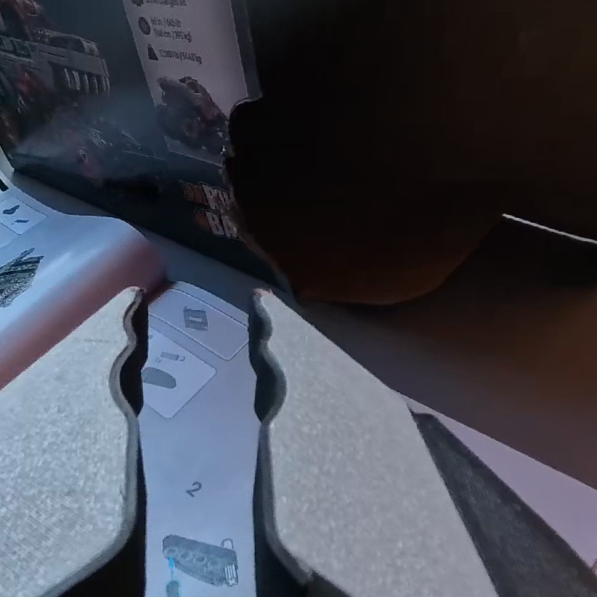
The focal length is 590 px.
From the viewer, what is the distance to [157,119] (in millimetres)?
238

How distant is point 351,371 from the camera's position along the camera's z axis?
107 mm

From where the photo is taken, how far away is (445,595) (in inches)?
2.69

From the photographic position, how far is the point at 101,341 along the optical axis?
10.6 cm

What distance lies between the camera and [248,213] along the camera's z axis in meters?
0.234

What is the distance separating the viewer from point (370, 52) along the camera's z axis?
0.263 metres
